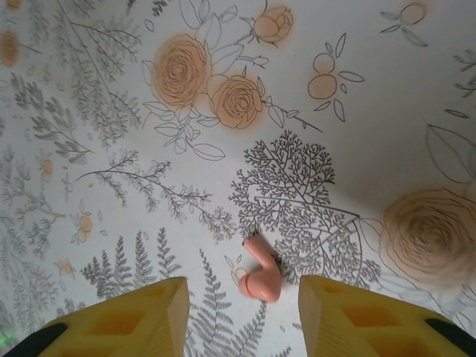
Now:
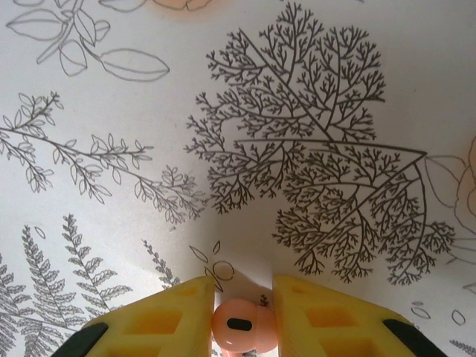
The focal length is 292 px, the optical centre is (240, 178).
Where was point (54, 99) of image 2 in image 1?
[168, 164]
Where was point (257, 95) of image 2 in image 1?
[268, 173]
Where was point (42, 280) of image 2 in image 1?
[140, 265]
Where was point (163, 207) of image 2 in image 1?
[212, 229]
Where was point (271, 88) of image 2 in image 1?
[275, 171]
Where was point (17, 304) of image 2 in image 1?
[124, 279]
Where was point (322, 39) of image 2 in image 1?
[301, 148]
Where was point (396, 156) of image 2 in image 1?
[342, 215]
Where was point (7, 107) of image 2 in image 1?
[145, 166]
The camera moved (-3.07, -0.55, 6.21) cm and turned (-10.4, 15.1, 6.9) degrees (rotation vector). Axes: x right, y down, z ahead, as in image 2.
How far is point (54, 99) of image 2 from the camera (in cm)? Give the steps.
In image 1: (168, 164)
Lens distortion: small
With the camera's turn undone = (168, 164) rotated by (10.4, -15.1, -6.9) degrees = (71, 120)
Disparity in y = 120 - 99 = 21 px
Pixels from centre = 120 - 178 = -58 px
Depth = (focal length * move down - pixels from centre * move ahead) / disparity = (292 * (-0.55) - (-58) * 6.21) / 21 = (-160.6 - (-360.18)) / 21 = 199.58 / 21 = 9.5 cm
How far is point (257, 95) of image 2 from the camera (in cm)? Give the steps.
In image 1: (268, 173)
Lens distortion: small
With the camera's turn undone = (268, 173) rotated by (10.4, -15.1, -6.9) degrees = (186, 120)
Disparity in x = 186 - 257 = -71 px
Pixels from centre = 186 - 240 = -54 px
Depth = (focal length * move right - pixels from centre * move ahead) / disparity = (292 * (-3.07) - (-54) * 6.21) / (-71) = (-896.44 - (-335.34)) / (-71) = -561.1 / (-71) = 7.9 cm
